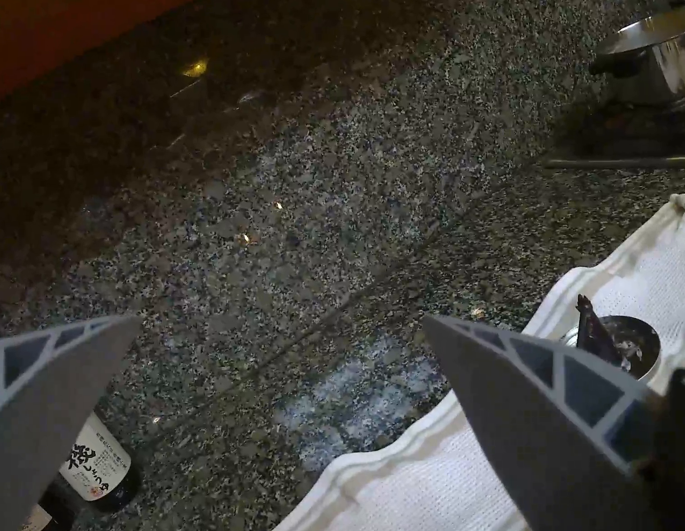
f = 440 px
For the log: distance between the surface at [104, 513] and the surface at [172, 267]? 29.3 centimeters.
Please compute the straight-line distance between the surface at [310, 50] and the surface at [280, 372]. 42.5 centimeters.
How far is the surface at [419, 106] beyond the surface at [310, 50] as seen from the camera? 8.6 centimeters.
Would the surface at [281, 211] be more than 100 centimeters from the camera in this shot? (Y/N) N.
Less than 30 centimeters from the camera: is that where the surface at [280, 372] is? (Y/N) N.
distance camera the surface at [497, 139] 71.5 centimeters.
